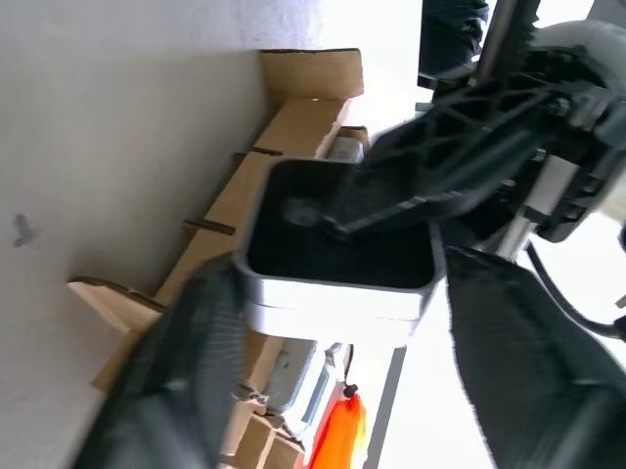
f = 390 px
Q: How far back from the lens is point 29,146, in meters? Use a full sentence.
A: Point 29,146 lies at roughly 0.101 m from the camera.
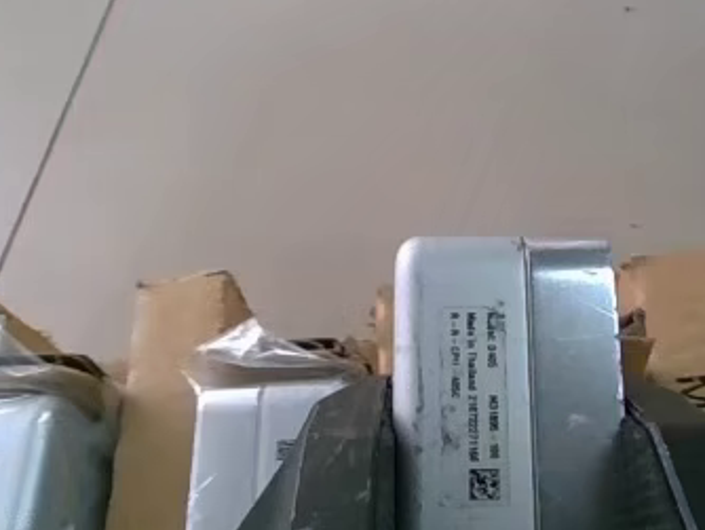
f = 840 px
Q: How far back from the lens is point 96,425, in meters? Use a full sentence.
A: Point 96,425 lies at roughly 0.139 m from the camera.
